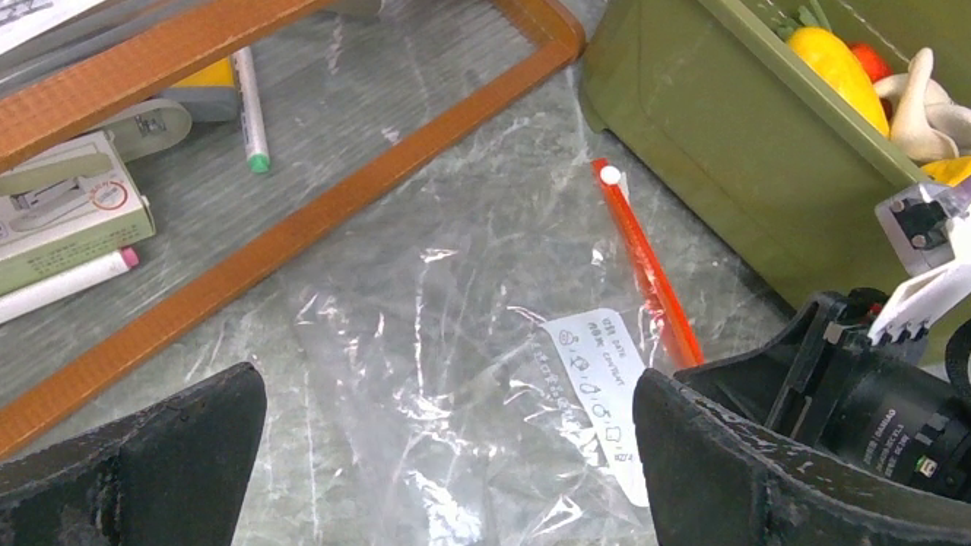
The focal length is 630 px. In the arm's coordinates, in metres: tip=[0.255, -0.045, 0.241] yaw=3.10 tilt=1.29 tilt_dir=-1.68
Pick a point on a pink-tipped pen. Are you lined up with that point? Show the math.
Pink-tipped pen: pixel (15, 300)
Where the gripper would land if it went straight down: (359, 483)
Error right in the picture ≈ -0.186 m
Error up in the picture ≈ 0.079 m
Picture right, in the arm's axes = (cos(yaw), sin(yaw)) = (cos(3.10), sin(3.10)) = (-0.999, 0.042)
Picture up, in the arm's axes = (-sin(yaw), cos(yaw)) = (-0.042, -0.999)
Move = error right × picture right + error up × picture up = -0.186 × (-0.999, 0.042) + 0.079 × (-0.042, -0.999) = (0.182, -0.087) m
New position = tip + move = (0.255, -0.045) + (0.182, -0.087) = (0.437, -0.132) m
Length of the move = √(0.182² + (-0.087)²) = 0.202 m
Lined up (within 0.02 m)? 0.202 ≥ 0.02, so no
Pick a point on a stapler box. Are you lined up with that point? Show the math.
Stapler box: pixel (15, 216)
Where the gripper would land if it went straight down: (359, 483)
Error right in the picture ≈ -0.185 m
Error up in the picture ≈ 0.113 m
Picture right, in the arm's axes = (cos(yaw), sin(yaw)) = (cos(3.10), sin(3.10)) = (-0.999, 0.042)
Picture up, in the arm's axes = (-sin(yaw), cos(yaw)) = (-0.042, -0.999)
Move = error right × picture right + error up × picture up = -0.185 × (-0.999, 0.042) + 0.113 × (-0.042, -0.999) = (0.180, -0.121) m
New position = tip + move = (0.255, -0.045) + (0.180, -0.121) = (0.435, -0.166) m
Length of the move = √(0.180² + (-0.121)²) = 0.217 m
Lined up (within 0.02 m)? 0.217 ≥ 0.02, so no
